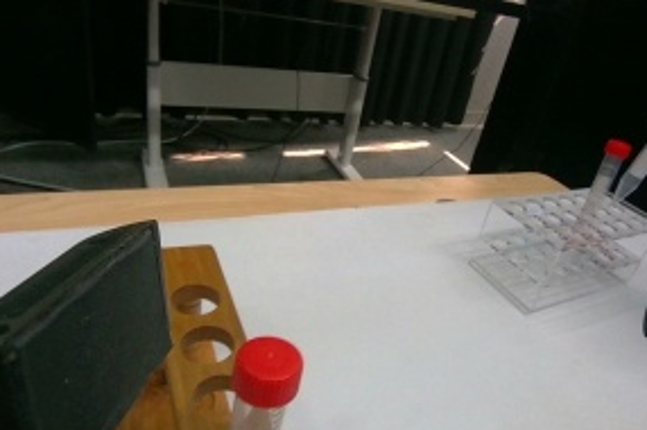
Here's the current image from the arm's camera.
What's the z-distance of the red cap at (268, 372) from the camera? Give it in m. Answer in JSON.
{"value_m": 0.143}

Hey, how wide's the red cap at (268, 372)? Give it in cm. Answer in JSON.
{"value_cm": 2.0}

